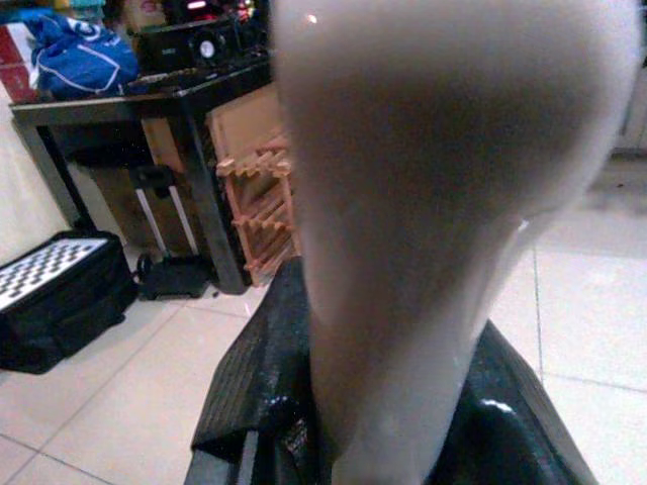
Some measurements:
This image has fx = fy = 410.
the spot at pixel <254, 324> depth estimate (inches): 2.7
which nearer the spot at pixel <490, 83> or the spot at pixel <85, 91>: spot at pixel <490, 83>
far object the spot at pixel <582, 385> vs the spot at pixel <252, 273>: spot at pixel <252, 273>
